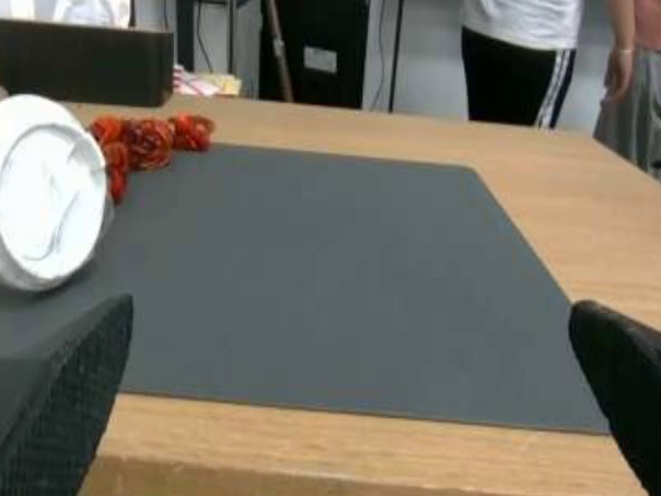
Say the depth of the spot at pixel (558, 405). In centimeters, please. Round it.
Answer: 29
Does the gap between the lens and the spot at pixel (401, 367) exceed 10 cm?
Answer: yep
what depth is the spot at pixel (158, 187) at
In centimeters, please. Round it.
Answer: 49
